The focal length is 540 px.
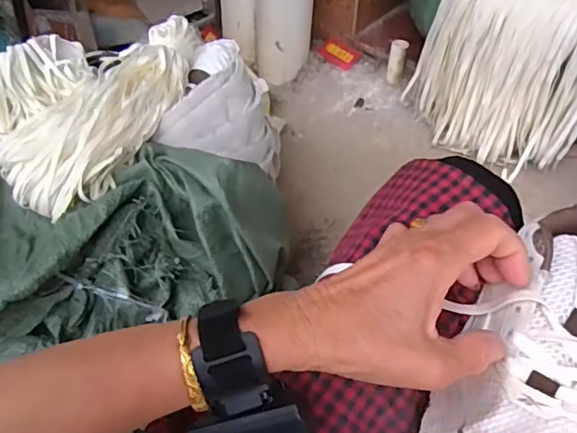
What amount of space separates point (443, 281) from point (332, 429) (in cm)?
13.1

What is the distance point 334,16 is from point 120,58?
50.2cm

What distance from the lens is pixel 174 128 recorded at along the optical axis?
2.400 ft

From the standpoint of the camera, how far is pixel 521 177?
919 millimetres

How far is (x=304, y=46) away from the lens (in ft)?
3.663

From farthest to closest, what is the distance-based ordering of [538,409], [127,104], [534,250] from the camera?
[127,104] → [534,250] → [538,409]

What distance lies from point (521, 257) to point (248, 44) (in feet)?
3.056

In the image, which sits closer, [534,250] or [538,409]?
[538,409]

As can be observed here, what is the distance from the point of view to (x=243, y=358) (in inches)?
10.87

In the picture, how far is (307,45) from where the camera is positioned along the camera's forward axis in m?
1.124

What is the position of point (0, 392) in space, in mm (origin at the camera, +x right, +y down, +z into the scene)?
(-140, 85, 254)

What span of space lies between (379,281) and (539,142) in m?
0.694

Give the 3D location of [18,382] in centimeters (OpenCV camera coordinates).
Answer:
(-13.2, 8.1, 25.6)

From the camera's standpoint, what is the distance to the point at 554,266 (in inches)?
13.12

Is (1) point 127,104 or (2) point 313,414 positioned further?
(1) point 127,104

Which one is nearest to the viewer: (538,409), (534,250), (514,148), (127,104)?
(538,409)

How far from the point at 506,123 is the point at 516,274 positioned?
2.047ft

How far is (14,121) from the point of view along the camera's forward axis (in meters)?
0.720

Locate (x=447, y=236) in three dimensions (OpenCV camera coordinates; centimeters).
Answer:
(8.8, 1.1, 30.3)

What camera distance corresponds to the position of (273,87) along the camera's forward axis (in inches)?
44.34

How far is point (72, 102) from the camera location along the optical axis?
27.52 inches

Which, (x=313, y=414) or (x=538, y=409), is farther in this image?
(x=313, y=414)

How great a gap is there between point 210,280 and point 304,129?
0.478 meters
